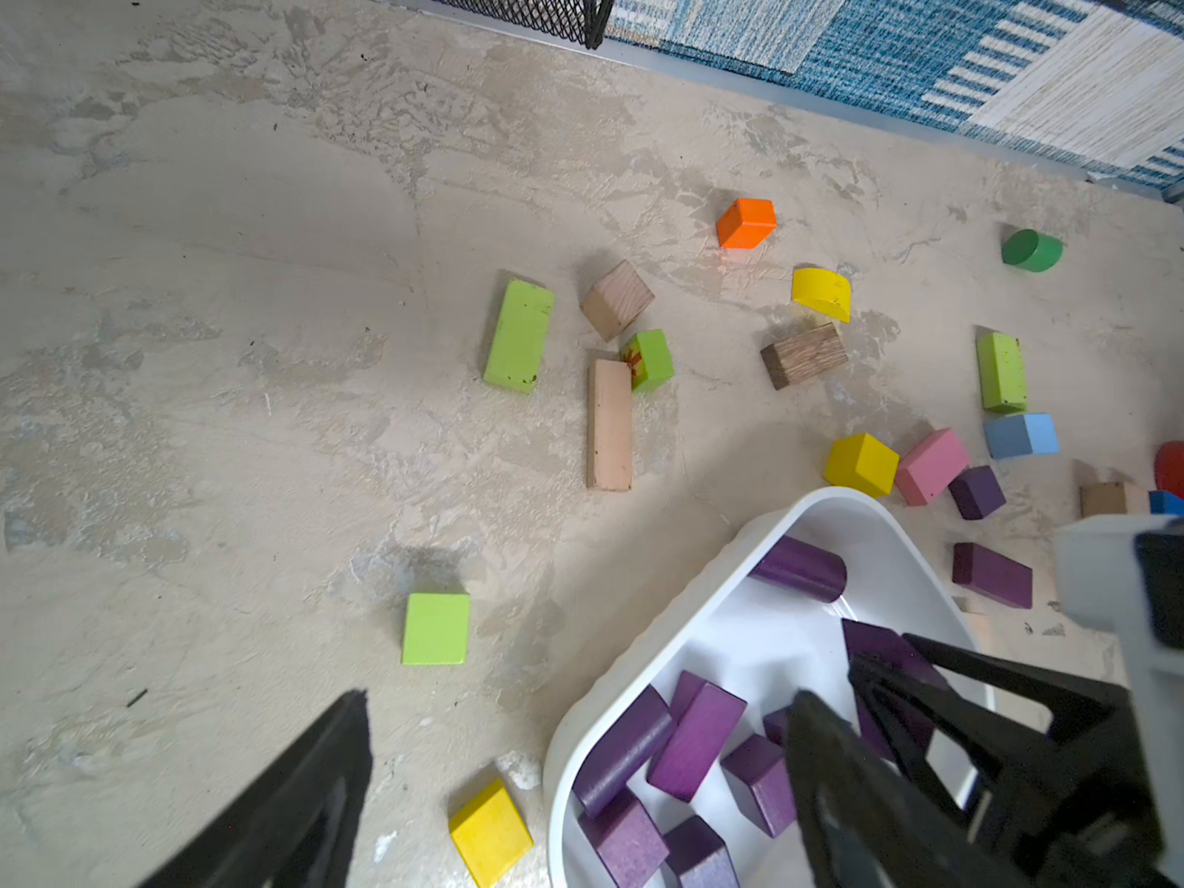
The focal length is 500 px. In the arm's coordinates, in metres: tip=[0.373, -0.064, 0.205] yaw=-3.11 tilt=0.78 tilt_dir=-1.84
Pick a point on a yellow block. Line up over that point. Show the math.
Yellow block: pixel (493, 843)
Spot straight below the gripper: (483, 626)
Gap right in the picture ≈ 0.007 m
Gap up in the picture ≈ -0.088 m
Picture right, in the arm's axes = (cos(yaw), sin(yaw)) = (cos(-3.11), sin(-3.11)) = (-1.000, -0.032)
Picture up, in the arm's axes = (-sin(yaw), cos(yaw)) = (0.032, -1.000)
Move = gap right * picture right + gap up * picture up = 0.007 * (-1.000, -0.032) + (-0.088) * (0.032, -1.000) = (-0.010, 0.088) m
Target = tip + move = (0.373, -0.064) + (-0.010, 0.088) = (0.363, 0.024) m
Length of the move = sqrt((-0.010)^2 + 0.088^2) = 0.089 m
Lined up before moving (within 0.02 m)? 0.089 >= 0.02, so no
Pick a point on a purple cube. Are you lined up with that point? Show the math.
Purple cube: pixel (755, 766)
Spot straight below the gripper: (483, 626)
Gap right in the picture ≈ 0.145 m
Gap up in the picture ≈ -0.070 m
Picture right, in the arm's axes = (cos(yaw), sin(yaw)) = (cos(-3.11), sin(-3.11)) = (-1.000, -0.032)
Picture up, in the arm's axes = (-sin(yaw), cos(yaw)) = (0.032, -1.000)
Move = gap right * picture right + gap up * picture up = 0.145 * (-1.000, -0.032) + (-0.070) * (0.032, -1.000) = (-0.147, 0.065) m
Target = tip + move = (0.373, -0.064) + (-0.147, 0.065) = (0.226, 0.001) m
Length of the move = sqrt((-0.147)^2 + 0.065^2) = 0.161 m
Lined up (within 0.02 m)? 0.161 >= 0.02, so no
